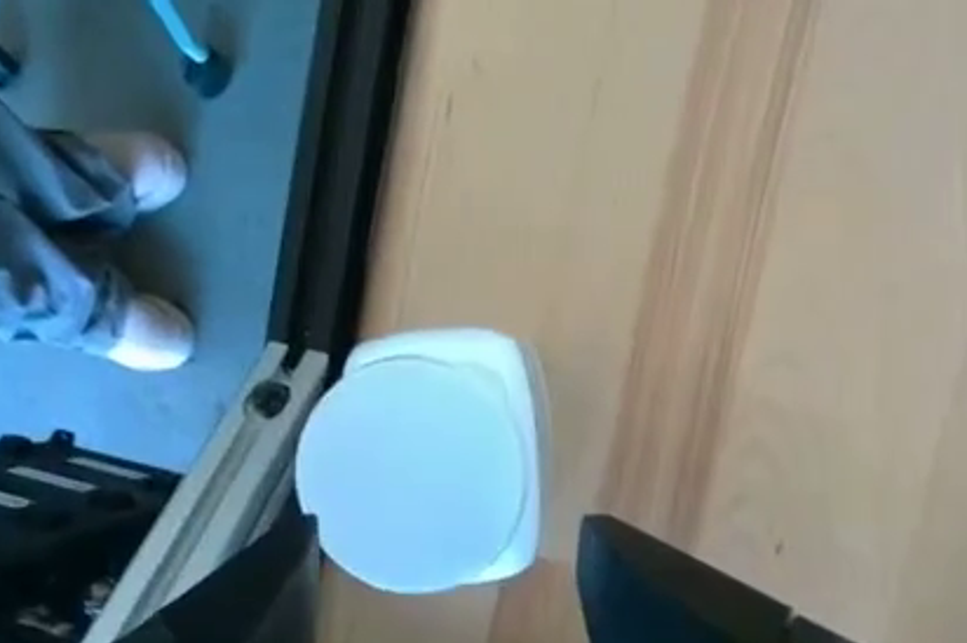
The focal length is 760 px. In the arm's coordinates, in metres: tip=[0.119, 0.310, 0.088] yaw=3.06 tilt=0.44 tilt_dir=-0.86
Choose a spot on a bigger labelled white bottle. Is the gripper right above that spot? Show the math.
Bigger labelled white bottle: at (423, 435)
Spot straight below the gripper: (458, 547)
Offset right in the image ≈ -0.005 m
Offset up in the image ≈ 0.017 m
Image right, in the arm's axes = (cos(yaw), sin(yaw)) = (cos(3.06), sin(3.06)) = (-0.997, 0.082)
Image up, in the arm's axes = (-sin(yaw), cos(yaw)) = (-0.082, -0.997)
Move = offset right · image right + offset up · image up = -0.005 · (-0.997, 0.082) + 0.017 · (-0.082, -0.997) = (0.004, -0.017) m
Goal = tip + move = (0.119, 0.310) + (0.004, -0.017) = (0.123, 0.293) m
Length of the move = √(0.004² + (-0.017)²) = 0.017 m
Lined up (within 0.02 m)? 0.017 < 0.02, so yes
